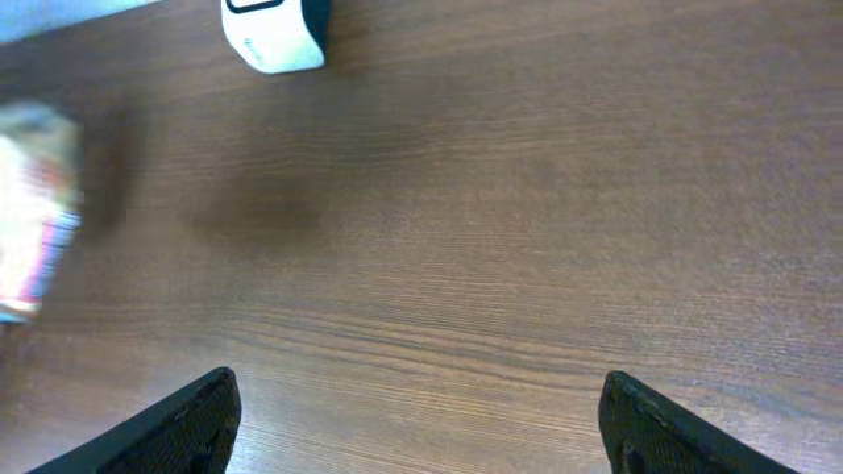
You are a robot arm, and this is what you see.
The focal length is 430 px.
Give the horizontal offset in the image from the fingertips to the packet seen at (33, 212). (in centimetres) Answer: Left by 28.3 centimetres.
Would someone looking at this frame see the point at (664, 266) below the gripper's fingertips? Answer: No.
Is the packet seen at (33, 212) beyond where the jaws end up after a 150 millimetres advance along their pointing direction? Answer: Yes.
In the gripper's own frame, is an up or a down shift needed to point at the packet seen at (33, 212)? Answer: Down.
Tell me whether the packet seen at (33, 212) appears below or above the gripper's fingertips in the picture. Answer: Above.
